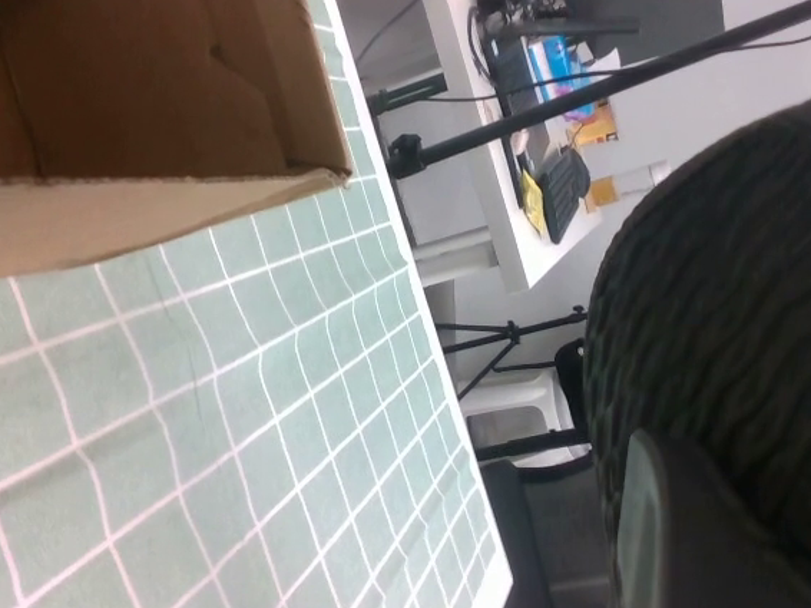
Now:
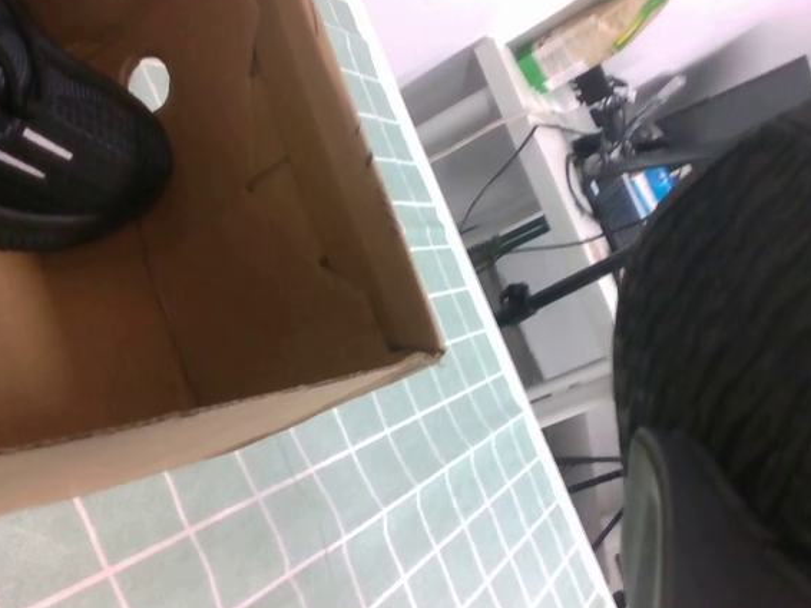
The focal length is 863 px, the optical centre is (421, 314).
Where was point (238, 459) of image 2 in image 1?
[98, 275]
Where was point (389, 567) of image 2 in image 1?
[261, 406]
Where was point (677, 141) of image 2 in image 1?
[577, 12]
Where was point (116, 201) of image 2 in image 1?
out of view
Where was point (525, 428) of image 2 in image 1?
[408, 281]
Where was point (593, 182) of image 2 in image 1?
[493, 42]
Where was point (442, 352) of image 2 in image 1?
[347, 174]
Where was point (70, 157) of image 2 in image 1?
out of view
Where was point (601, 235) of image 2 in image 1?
[494, 96]
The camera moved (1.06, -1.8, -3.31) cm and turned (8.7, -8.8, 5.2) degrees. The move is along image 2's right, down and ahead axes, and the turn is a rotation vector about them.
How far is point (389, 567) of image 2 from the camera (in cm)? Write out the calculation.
Match in image 1: (261, 406)
Lens distortion: small
With the camera's turn undone = (261, 406) rotated by (-8.7, 8.8, -5.2) degrees = (408, 548)
Parallax in x = 408 - 389 = 19 px
Pixels from centre = 408 - 421 = -13 px
Depth = (focal length * move right - pixels from centre * move ahead) / parallax = (863 * 1.06 - (-13) * (-3.31)) / 19 = (914.78 - 43.03) / 19 = 871.75 / 19 = 45.9 cm
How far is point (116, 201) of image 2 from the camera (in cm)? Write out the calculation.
Match in image 1: out of view, so can't triangulate
Estimated depth ≈ 34.9 cm
